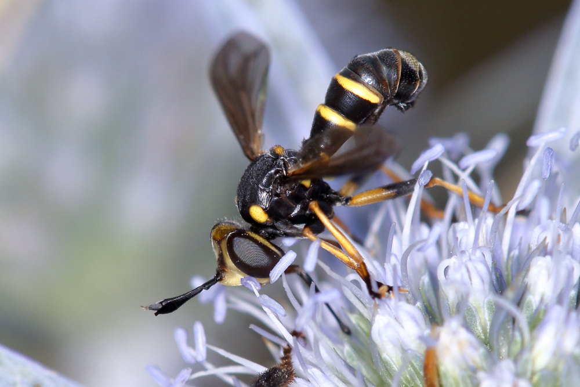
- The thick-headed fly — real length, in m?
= 0.012
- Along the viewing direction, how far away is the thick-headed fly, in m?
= 0.036
